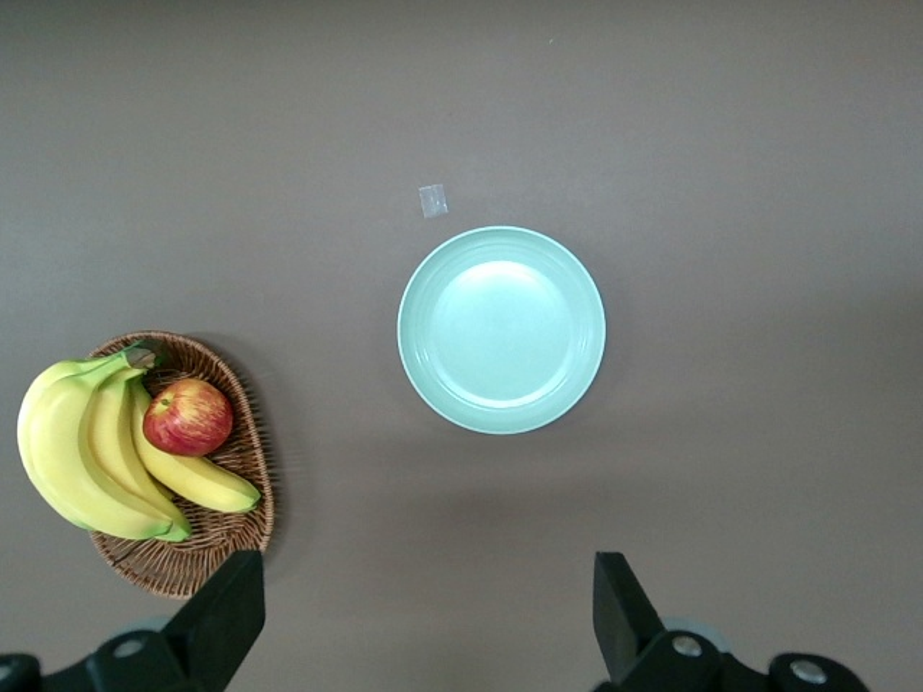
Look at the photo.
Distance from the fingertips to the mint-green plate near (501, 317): 39.7 cm.
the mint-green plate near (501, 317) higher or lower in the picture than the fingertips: Higher.
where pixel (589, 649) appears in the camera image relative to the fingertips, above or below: Below.
